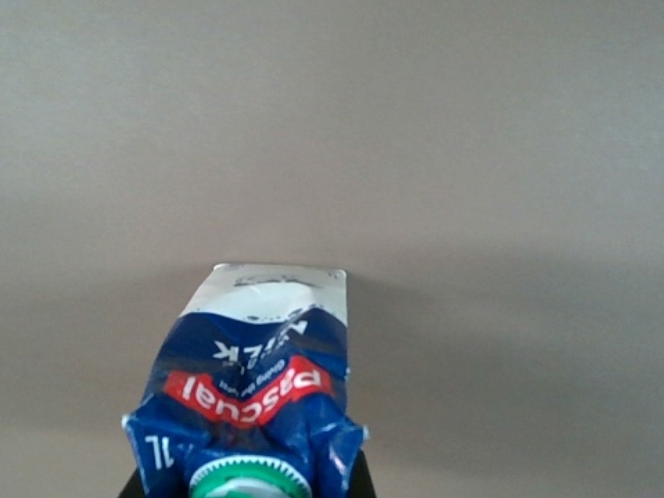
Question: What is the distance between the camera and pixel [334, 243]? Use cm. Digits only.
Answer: 31

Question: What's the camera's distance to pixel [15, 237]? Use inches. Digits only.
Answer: 12

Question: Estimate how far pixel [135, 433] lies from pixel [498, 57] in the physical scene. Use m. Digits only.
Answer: 0.26

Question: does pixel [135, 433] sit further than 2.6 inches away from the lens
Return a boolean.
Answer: true

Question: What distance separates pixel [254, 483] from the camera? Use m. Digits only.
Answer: 0.12

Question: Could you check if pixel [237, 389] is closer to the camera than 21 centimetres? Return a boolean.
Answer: true

